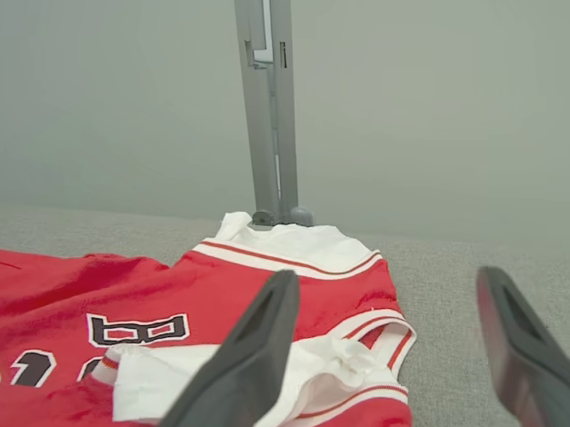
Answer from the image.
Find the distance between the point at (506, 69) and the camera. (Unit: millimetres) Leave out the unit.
599

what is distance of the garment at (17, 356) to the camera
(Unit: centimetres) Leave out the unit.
29.0

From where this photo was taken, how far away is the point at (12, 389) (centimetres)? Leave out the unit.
25.7

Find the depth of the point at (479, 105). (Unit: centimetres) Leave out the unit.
62.9

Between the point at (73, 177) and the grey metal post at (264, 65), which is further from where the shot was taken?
point at (73, 177)

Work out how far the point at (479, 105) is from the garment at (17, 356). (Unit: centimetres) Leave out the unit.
60.8

